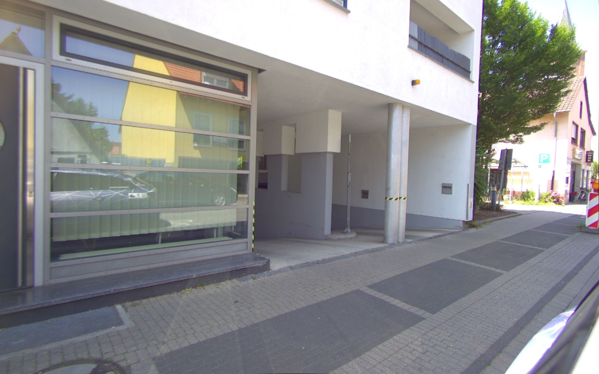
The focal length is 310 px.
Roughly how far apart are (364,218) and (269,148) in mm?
4682

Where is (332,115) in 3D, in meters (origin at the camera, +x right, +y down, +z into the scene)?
(0.92, -1.65, 7.76)

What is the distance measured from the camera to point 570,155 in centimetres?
1866

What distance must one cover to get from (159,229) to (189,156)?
1.07 meters

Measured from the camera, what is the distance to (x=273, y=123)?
948 cm

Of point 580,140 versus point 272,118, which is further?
point 580,140

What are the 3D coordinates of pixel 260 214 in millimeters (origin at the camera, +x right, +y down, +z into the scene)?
(-1137, 1001, 10233)

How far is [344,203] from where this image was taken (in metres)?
12.5

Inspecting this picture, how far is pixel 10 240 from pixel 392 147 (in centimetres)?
631

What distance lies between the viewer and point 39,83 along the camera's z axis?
3.19 metres

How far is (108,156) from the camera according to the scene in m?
3.79

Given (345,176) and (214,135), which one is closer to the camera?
(214,135)

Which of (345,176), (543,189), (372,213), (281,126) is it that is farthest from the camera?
(543,189)

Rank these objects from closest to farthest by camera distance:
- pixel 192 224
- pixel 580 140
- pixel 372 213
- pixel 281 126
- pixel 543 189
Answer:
pixel 192 224 → pixel 281 126 → pixel 372 213 → pixel 543 189 → pixel 580 140

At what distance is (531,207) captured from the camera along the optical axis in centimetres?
1605

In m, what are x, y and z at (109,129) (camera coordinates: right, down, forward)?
(-2.27, -0.63, 3.77)

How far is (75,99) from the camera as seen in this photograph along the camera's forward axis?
3.59 metres

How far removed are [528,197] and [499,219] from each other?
437 inches

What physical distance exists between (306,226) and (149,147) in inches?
204

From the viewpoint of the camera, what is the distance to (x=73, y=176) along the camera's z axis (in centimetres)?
364

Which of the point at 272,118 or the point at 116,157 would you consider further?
the point at 272,118

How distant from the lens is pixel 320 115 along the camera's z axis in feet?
26.0

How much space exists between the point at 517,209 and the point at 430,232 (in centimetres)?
920
